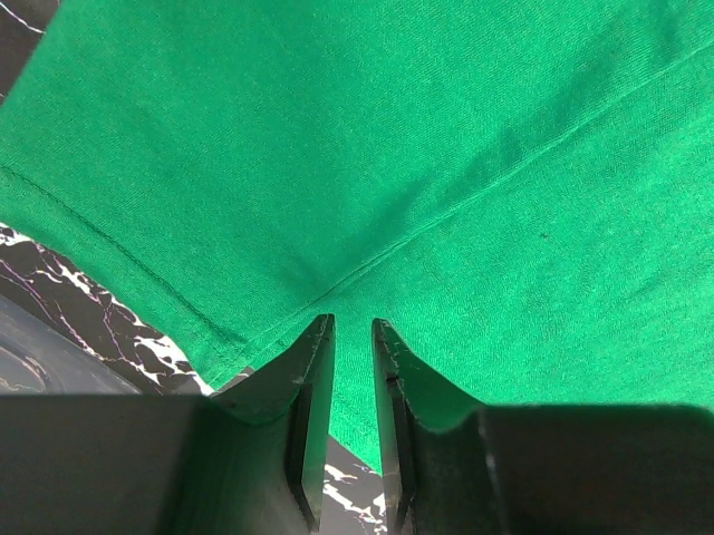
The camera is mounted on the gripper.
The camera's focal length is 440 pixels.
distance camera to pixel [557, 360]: 6.9 inches
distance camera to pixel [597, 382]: 7.1 inches
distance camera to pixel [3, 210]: 5.7 inches
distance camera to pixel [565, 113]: 4.7 inches
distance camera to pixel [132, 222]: 5.8 inches
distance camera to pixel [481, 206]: 5.5 inches
